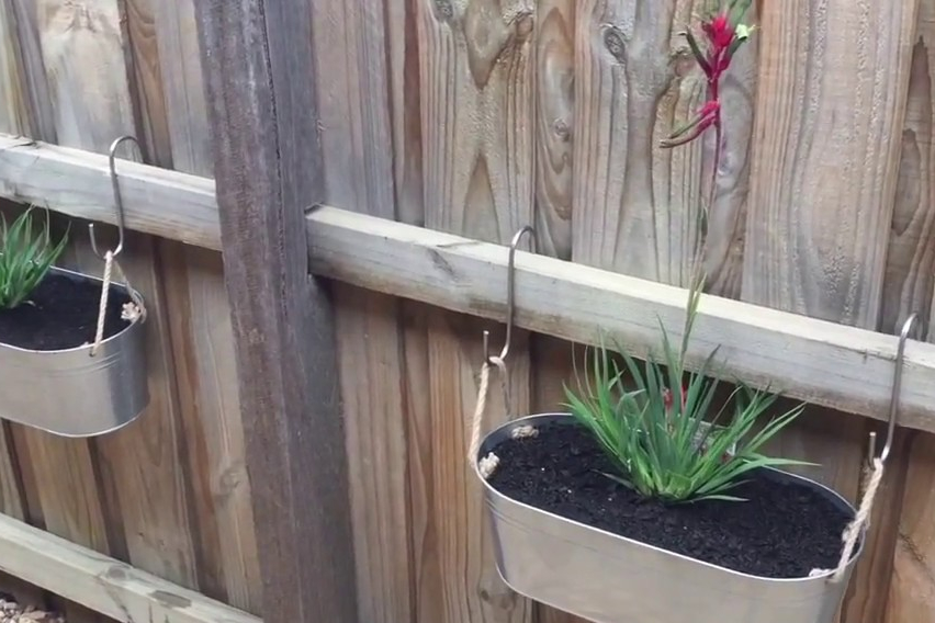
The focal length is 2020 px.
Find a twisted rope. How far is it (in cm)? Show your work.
Location: (858, 519)
Edges: (834, 580), (881, 460)
Span in the image = √((881 − 834)² + (580 − 460)²) = 129 px
Physical span ≈ 12.9 cm
Distance from the camera = focal length × physical span / span in the image = 2020 × 12.9 / 129 = 202.0 cm
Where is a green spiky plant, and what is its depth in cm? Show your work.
Location: (674, 420)
Edges: (565, 389), (801, 463)
Span in the image = √((801 − 565)² + (463 − 389)²) = 247 px
Physical span ≈ 26.1 cm
Distance from the camera = focal length × physical span / span in the image = 2020 × 26.1 / 247 = 213.4 cm
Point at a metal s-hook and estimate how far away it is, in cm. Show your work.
Location: (894, 389)
Edges: (882, 463), (910, 314)
Span in the image = √((910 − 882)² + (463 − 314)²) = 152 px
Physical span ≈ 15.2 cm
Distance from the camera = focal length × physical span / span in the image = 2020 × 15.2 / 152 = 202.0 cm
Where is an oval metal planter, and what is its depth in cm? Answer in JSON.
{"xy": [663, 586], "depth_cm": 209.4}
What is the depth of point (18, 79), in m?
2.638
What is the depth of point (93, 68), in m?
2.547
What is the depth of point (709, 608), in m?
2.075
